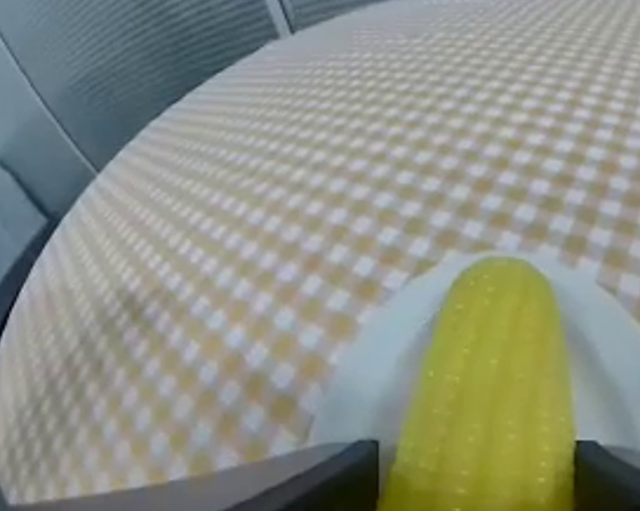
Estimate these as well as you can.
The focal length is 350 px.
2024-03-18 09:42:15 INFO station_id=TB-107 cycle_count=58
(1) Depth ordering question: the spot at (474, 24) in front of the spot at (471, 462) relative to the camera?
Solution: No.
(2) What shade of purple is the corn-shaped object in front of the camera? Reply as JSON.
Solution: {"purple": false, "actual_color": "yellow"}
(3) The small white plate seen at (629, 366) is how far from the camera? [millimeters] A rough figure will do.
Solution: About 81 mm.
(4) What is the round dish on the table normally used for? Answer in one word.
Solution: Serving
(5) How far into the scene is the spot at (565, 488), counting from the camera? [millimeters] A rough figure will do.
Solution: About 63 mm.
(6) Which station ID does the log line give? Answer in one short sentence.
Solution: The station ID is TB-107.
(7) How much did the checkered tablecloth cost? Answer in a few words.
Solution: Can't tell from the photo.
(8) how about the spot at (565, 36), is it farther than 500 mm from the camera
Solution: No.
